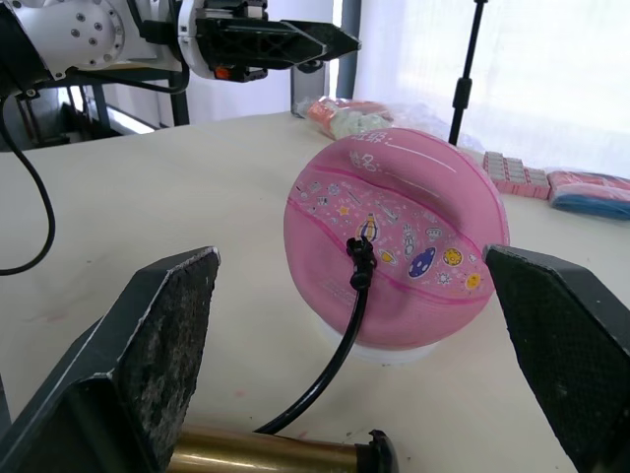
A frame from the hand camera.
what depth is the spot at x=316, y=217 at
32.3cm.
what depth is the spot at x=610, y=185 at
57.0cm.
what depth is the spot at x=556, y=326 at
7.3cm.
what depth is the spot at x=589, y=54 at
65.8cm.
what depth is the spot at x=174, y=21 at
27.4cm.
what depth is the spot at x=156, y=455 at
6.5cm.
